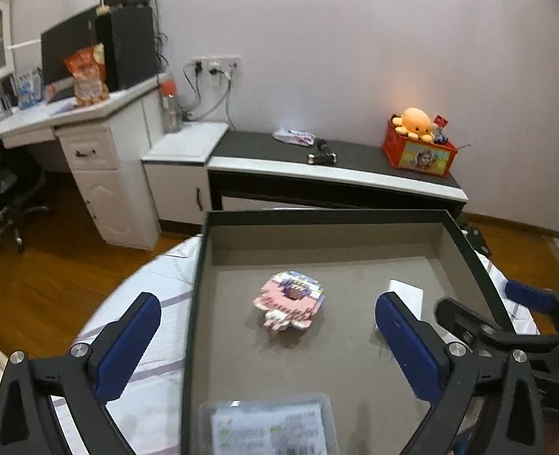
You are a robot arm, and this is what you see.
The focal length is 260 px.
- Depth of the spot at x=98, y=345 from the viewer? Reply in plain English.
- Estimated at 63 mm.
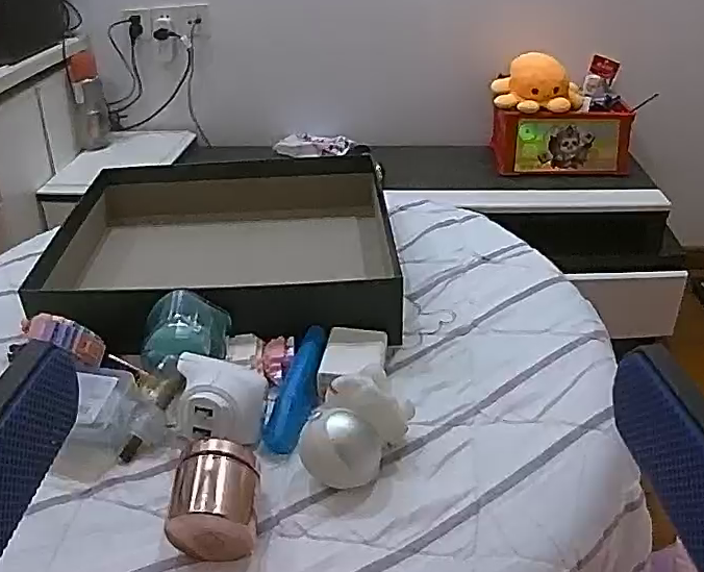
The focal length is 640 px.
- Depth of the spot at x=525, y=483 from the viewer? Reply in plain English.
- Estimated at 341 mm.
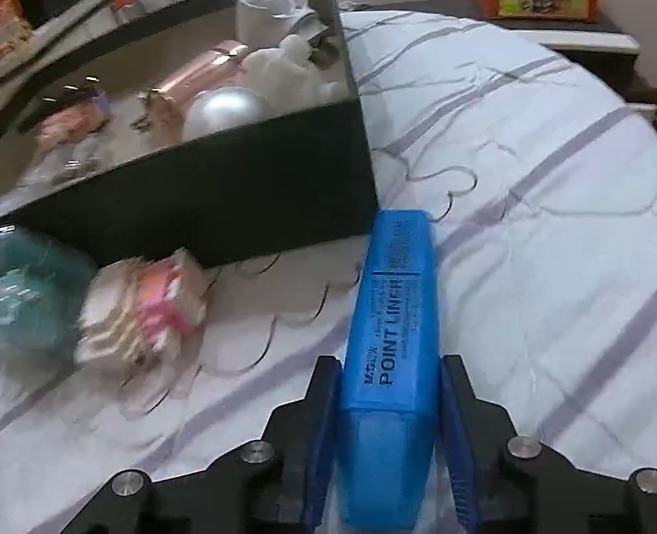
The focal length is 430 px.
- Depth of the spot at x=492, y=252 from the viewer? Reply in plain English.
- Estimated at 139 mm.
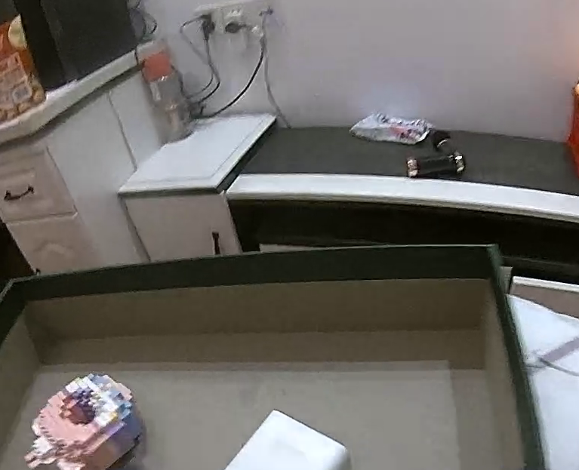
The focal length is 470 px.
- Depth of the spot at x=397, y=32 from the viewer? Reply in plain English.
- Estimated at 1075 mm.
